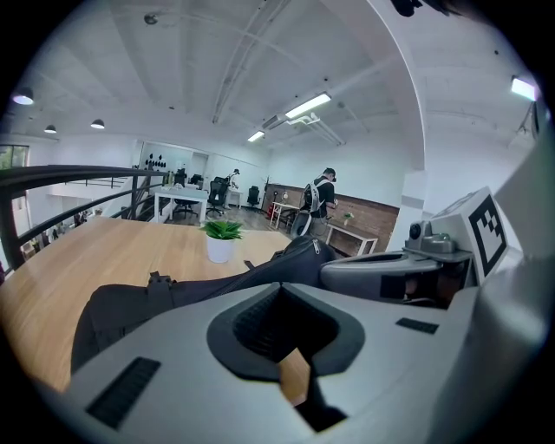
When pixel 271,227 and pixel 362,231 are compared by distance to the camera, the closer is pixel 362,231.
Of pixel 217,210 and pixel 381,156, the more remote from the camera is pixel 217,210.
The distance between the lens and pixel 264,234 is 0.85 m.
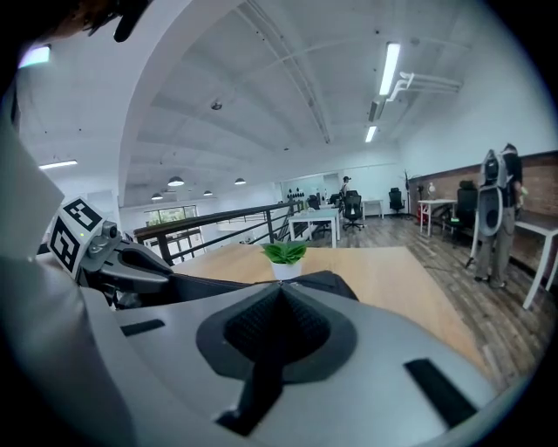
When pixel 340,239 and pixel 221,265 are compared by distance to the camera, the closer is pixel 221,265.
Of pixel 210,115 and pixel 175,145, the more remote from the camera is pixel 175,145.
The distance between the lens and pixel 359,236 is 2.92 m.
